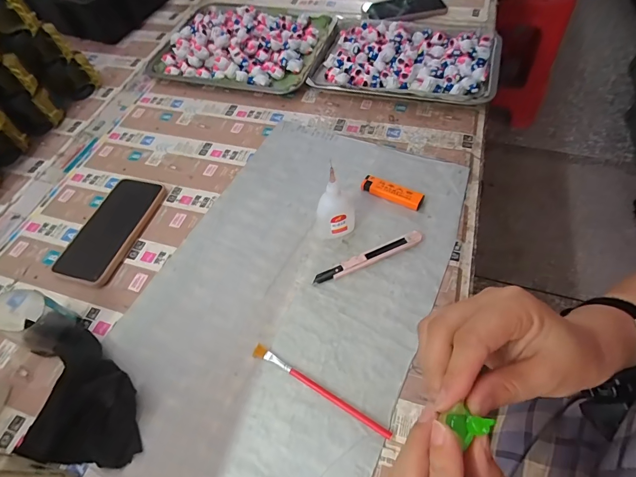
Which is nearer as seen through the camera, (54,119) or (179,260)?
(179,260)

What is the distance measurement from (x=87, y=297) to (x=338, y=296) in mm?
296

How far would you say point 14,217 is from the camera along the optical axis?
49.8cm

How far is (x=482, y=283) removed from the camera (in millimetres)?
1136

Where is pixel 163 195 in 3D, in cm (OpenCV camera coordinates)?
(-21.8, -6.0, 49.6)

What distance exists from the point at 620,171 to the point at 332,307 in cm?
152.7

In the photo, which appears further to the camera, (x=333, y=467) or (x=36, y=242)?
(x=36, y=242)

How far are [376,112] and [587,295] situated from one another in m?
1.002

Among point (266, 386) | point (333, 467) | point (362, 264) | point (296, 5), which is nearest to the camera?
point (333, 467)

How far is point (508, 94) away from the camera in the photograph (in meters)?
1.419

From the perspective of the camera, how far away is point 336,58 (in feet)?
1.991

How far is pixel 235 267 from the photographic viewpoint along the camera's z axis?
0.422 meters

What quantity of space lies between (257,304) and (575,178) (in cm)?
146.5

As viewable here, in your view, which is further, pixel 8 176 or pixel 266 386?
pixel 8 176

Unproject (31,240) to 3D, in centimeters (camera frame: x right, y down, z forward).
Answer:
(-38.4, 0.3, 47.2)

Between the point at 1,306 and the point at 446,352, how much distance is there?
497 mm

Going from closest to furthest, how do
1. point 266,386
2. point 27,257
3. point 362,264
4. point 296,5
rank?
point 266,386, point 362,264, point 27,257, point 296,5

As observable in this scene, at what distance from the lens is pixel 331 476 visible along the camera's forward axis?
29.5 cm

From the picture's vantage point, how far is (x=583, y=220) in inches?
49.64

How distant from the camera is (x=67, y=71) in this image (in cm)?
60.3

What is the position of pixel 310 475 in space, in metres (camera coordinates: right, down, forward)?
(-0.006, 0.200, 0.297)

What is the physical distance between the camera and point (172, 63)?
25.87 inches

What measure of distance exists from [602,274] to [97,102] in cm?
145.4
